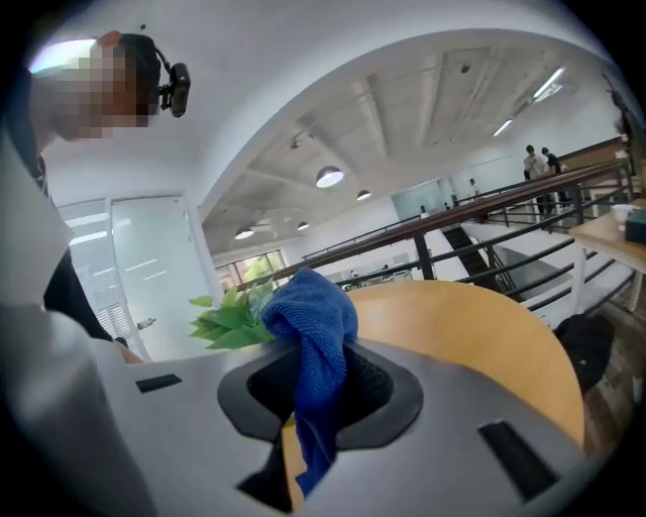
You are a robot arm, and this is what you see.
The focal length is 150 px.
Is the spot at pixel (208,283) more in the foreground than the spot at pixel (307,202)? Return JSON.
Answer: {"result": true}
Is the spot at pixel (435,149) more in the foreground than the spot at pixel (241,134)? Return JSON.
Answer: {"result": false}
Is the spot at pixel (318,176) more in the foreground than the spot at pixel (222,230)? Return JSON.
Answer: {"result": true}
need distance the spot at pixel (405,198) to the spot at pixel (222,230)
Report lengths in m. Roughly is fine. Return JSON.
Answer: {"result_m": 7.0}
